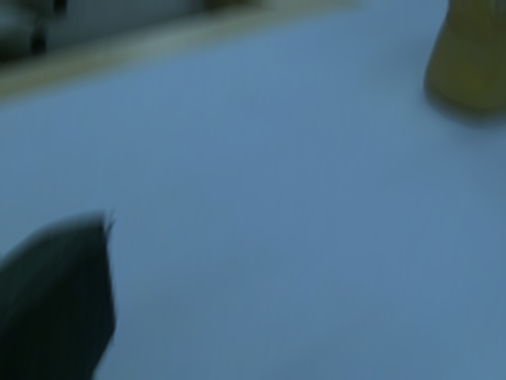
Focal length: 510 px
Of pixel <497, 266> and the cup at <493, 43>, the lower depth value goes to pixel <497, 266>.
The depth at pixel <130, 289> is 9.6 inches.
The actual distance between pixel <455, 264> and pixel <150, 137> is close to 8.1 inches.
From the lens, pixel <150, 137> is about 13.5 inches away.
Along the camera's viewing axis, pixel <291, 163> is 12.5 inches out.
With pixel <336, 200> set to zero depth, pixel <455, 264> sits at -1.5 inches.
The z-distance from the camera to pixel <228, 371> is 8.3 inches.
